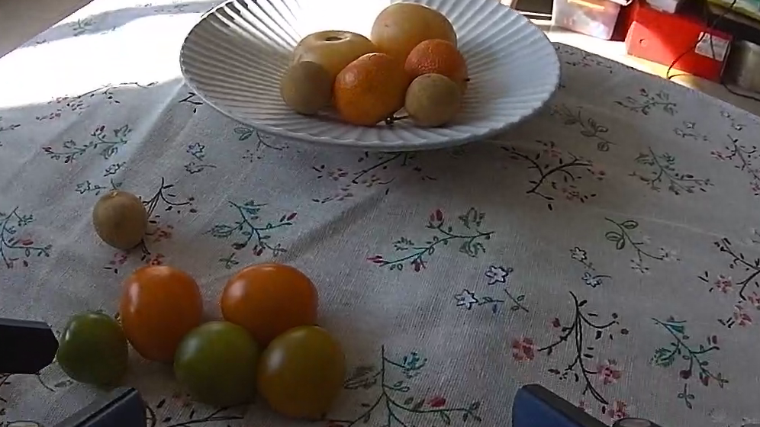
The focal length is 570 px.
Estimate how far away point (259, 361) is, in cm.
18.8
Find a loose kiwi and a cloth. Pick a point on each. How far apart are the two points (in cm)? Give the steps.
Loose kiwi: at (120, 219), depth ≈ 23.1 cm
Cloth: at (716, 236), depth ≈ 23.8 cm
Difference across the image ≈ 28.3 cm
Depth difference = 23.8 - 23.1 = 0.7 cm
Straight-line distance = sqrt(difference across the image^2 + depth difference^2) = sqrt(28.3^2 + 0.7^2) = 28.3 cm
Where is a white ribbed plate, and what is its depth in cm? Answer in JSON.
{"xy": [241, 46], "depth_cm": 31.7}
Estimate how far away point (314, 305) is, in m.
0.203
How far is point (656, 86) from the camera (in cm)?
33.7
